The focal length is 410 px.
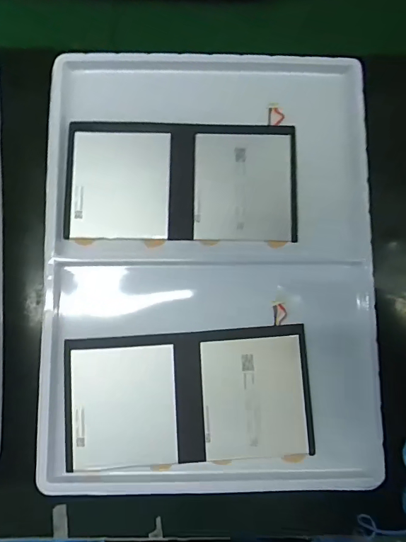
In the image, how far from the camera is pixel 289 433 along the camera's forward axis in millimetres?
300

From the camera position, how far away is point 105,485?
11.52 inches

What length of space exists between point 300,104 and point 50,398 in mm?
288

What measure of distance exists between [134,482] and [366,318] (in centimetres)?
20.4

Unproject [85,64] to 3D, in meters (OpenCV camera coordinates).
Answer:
(-0.092, -0.161, 0.323)

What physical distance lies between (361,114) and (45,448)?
0.33m

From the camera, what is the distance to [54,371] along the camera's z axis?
0.979ft

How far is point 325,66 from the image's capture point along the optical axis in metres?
0.32

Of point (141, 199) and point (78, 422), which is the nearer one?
point (78, 422)

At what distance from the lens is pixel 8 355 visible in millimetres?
331

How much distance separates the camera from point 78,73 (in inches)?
12.70

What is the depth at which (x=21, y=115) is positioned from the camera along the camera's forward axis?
14.04 inches

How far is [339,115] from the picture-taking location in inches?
12.27

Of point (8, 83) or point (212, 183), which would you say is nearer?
point (212, 183)

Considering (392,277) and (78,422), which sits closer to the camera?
(78,422)

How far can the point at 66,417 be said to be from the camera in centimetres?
29.6

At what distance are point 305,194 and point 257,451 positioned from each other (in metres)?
0.19

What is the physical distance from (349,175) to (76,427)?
0.27m

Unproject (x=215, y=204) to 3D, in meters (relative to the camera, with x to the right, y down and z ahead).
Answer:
(0.009, -0.051, 0.314)

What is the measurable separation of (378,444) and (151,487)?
164mm

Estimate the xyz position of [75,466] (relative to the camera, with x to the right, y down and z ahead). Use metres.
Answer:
(-0.090, 0.138, 0.292)
